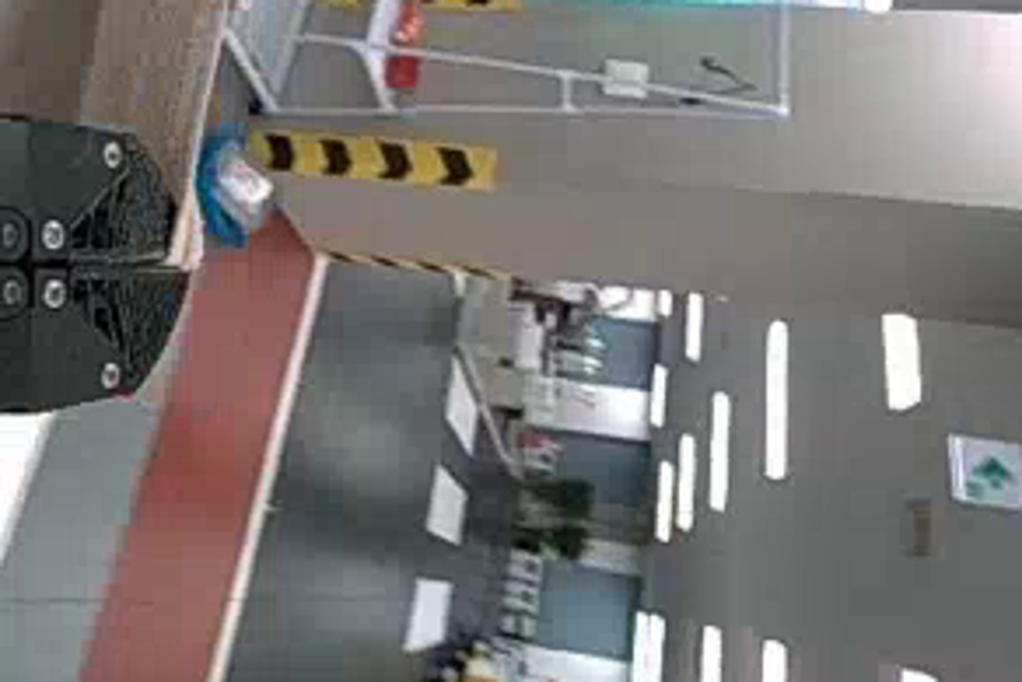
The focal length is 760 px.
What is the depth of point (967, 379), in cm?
314.6
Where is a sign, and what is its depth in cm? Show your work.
Location: (988, 463)
Edges: (992, 442), (992, 505)
Span in pixels = 505 - 442 = 63 px
True span: about 21.0 cm
Distance from the camera = focal length * true span / span in pixels = 760 * 21.0 / 63 = 253.3 cm
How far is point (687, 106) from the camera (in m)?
2.205
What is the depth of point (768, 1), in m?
2.375
